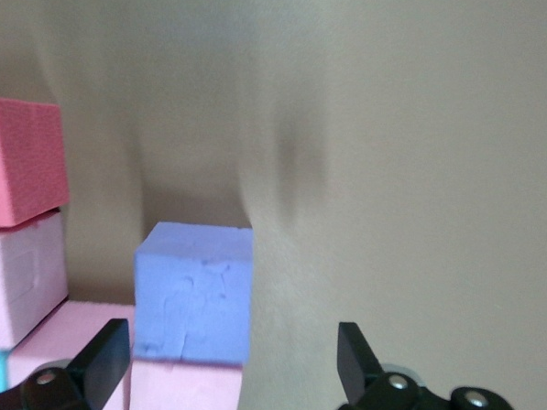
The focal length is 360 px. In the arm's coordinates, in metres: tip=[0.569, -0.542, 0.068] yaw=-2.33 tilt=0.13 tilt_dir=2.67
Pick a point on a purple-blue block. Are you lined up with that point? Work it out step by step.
Purple-blue block: pixel (194, 292)
Spot straight below the gripper: (235, 323)
Offset right in the image: about -0.019 m
Offset up in the image: about 0.018 m
Image right, in the arm's axes = (cos(yaw), sin(yaw)) = (cos(-2.33), sin(-2.33)) = (-0.688, -0.725)
Image up, in the arm's axes = (-sin(yaw), cos(yaw)) = (0.725, -0.688)
Move = offset right * image right + offset up * image up = -0.019 * (-0.688, -0.725) + 0.018 * (0.725, -0.688) = (0.026, 0.001) m
New position = tip + move = (0.569, -0.542) + (0.026, 0.001) = (0.595, -0.541) m
Distance to move = sqrt(0.026^2 + 0.001^2) = 0.026 m
Lined up (within 0.02 m)? 0.026 >= 0.02, so no
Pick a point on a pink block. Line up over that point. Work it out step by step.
Pink block: pixel (185, 392)
Spot straight below the gripper: (235, 323)
Offset right in the image: about -0.028 m
Offset up in the image: about -0.039 m
Image right, in the arm's axes = (cos(yaw), sin(yaw)) = (cos(-2.33), sin(-2.33)) = (-0.688, -0.725)
Image up, in the arm's axes = (-sin(yaw), cos(yaw)) = (0.725, -0.688)
Move = offset right * image right + offset up * image up = -0.028 * (-0.688, -0.725) + (-0.039) * (0.725, -0.688) = (-0.009, 0.047) m
New position = tip + move = (0.569, -0.542) + (-0.009, 0.047) = (0.560, -0.495) m
Distance to move = sqrt((-0.009)^2 + 0.047^2) = 0.048 m
Lined up already (within 0.02 m)? 0.048 >= 0.02, so no
